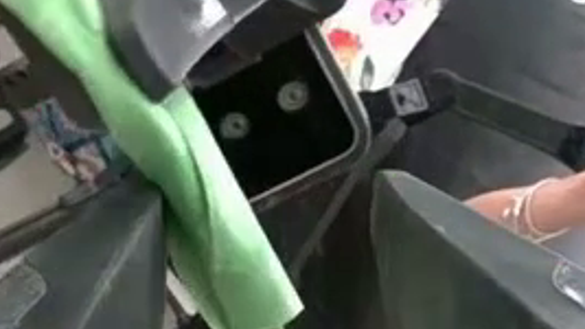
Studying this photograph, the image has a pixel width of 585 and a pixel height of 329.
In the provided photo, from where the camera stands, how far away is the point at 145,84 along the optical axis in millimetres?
86

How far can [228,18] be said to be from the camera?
11.6 cm

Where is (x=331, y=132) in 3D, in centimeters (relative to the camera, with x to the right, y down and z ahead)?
(1.0, -0.9, 19.3)

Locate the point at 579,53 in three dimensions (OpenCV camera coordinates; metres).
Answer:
(0.804, -0.319, 2.092)

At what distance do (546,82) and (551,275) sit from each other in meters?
2.188

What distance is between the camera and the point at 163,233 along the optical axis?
0.310 feet

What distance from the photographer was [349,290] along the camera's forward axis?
2.283 meters

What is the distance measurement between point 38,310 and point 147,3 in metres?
0.043

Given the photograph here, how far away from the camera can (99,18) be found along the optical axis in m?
0.085

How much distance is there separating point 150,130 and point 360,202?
7.274 feet

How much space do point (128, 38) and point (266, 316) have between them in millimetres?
45

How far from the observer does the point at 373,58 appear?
7.852 feet

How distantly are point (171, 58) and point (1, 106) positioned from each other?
0.104 meters

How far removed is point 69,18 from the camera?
0.082 meters

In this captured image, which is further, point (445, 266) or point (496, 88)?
point (496, 88)

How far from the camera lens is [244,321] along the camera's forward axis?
0.105 meters

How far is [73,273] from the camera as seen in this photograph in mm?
71

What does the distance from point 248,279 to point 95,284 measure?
3.6 centimetres

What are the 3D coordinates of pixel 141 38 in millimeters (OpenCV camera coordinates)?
(-19, -15, 84)
